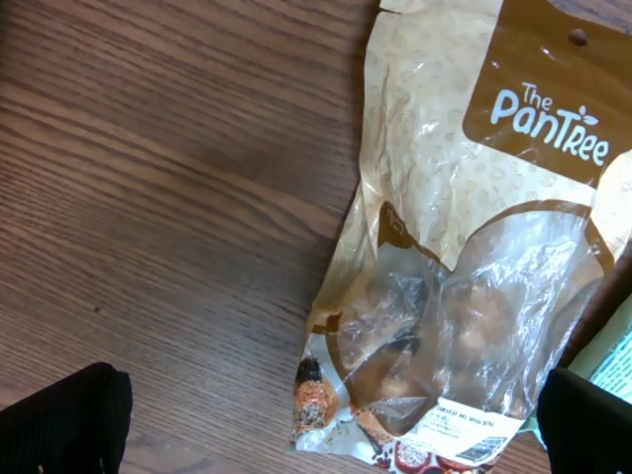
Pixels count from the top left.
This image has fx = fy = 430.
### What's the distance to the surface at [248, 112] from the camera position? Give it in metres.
0.200

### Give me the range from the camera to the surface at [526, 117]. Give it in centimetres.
15.5

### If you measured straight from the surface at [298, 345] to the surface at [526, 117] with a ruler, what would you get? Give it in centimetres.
15.1

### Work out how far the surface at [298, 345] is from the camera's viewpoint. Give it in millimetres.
226

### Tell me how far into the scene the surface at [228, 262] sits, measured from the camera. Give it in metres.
0.219

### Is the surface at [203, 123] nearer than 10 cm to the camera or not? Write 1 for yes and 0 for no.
0

